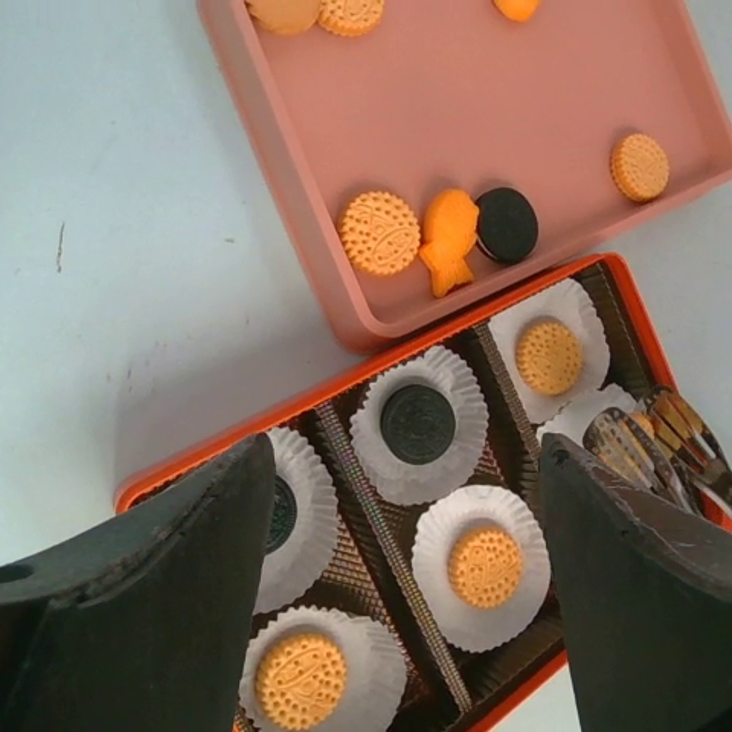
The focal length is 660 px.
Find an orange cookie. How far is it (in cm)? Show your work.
Pixel: (378, 229)
Opposite edges: (379, 192), (379, 275)
Apparent span = 275 − 192 = 83 px
Actual span ≈ 4.7 cm
Distance = focal length × actual span ÷ apparent span = 660 × 4.7 ÷ 83 = 37.4 cm
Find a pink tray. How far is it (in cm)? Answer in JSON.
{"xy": [468, 99], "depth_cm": 41.8}
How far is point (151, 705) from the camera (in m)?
0.079
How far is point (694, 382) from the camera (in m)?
0.507
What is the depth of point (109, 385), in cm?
33.0
